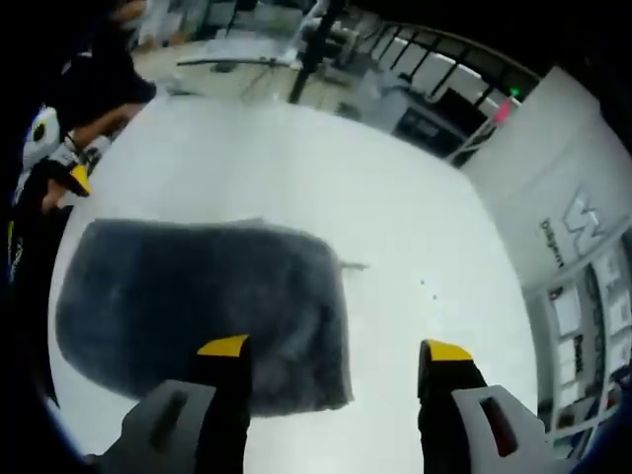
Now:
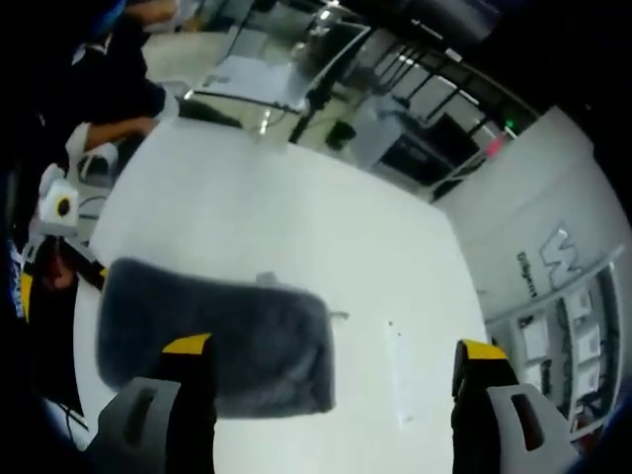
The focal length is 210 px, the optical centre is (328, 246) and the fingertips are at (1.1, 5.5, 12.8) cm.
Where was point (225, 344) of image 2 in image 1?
[203, 304]
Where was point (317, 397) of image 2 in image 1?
[324, 386]
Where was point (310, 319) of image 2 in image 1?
[307, 265]
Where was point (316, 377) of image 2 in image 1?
[321, 355]
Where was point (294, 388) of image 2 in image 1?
[289, 372]
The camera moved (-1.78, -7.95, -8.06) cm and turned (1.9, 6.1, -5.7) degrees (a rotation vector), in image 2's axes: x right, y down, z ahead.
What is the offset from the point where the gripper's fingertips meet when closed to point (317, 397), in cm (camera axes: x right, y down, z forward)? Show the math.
In image 1: (324, 386)
Lens distortion: large, but it has little effect on this depth
With the camera's turn undone = (324, 386) rotated by (-1.9, -6.1, 5.7) degrees = (286, 396)
Shift in x = 286 - 317 = -31 px
Pixels from centre = 286 - 328 = -42 px
Depth = (focal length · move right - pixels from centre · move ahead) / shift = (210 · (-1.78) - (-42) · (-8.06)) / (-31) = (-373.8 - 338.52) / (-31) = -712.32 / (-31) = 23.0 cm
Right of the camera ≈ -1.5 cm
Down from the camera ≈ 20.4 cm
Offset = (right, down, depth) - fingertips = (-1.5, 20.4, 23.0) - (1.1, 5.5, 12.8) = (-2.6, 14.9, 10.2) cm
Would closing now pinch that exact spot? no
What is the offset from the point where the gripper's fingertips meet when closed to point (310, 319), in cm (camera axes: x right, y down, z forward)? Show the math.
In image 1: (307, 265)
Lens distortion: small
With the camera's turn undone = (307, 265) rotated by (-1.9, -6.1, 5.7) degrees = (282, 269)
Shift in y = 269 - 319 = -50 px
Pixels from centre = 269 - 246 = 23 px
Depth = (focal length · move down - pixels from centre · move ahead) / shift = (210 · (-7.95) - 23 · (-8.06)) / (-50) = (-1669.5 - (-185.38)) / (-50) = -1484.12 / (-50) = 29.7 cm
Right of the camera ≈ -2.7 cm
Down from the camera ≈ 10.8 cm
Offset = (right, down, depth) - fingertips = (-2.7, 10.8, 29.7) - (1.1, 5.5, 12.8) = (-3.8, 5.3, 16.9) cm
Would closing now pinch that exact spot? no
